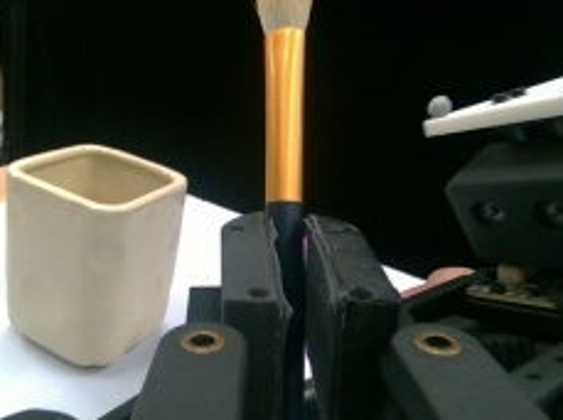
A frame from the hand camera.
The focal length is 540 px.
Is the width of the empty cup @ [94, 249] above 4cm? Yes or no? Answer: yes
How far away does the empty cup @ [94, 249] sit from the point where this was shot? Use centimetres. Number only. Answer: 27
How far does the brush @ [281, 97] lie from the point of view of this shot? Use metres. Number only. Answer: 0.11
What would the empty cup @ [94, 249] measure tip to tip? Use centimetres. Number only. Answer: 14
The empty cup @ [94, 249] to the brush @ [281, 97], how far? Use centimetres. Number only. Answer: 19
